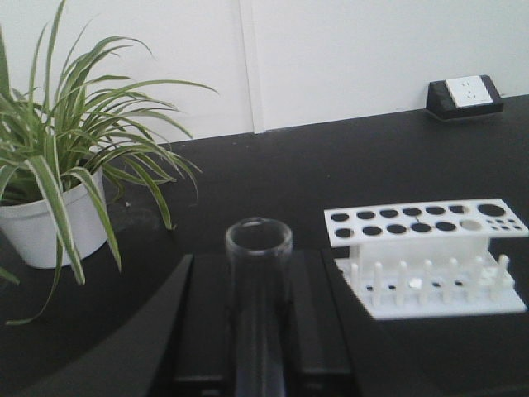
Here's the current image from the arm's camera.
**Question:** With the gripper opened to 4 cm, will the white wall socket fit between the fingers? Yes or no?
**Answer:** no

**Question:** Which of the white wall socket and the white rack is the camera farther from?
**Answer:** white wall socket

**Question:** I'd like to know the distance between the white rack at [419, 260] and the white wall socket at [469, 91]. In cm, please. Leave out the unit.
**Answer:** 65.3

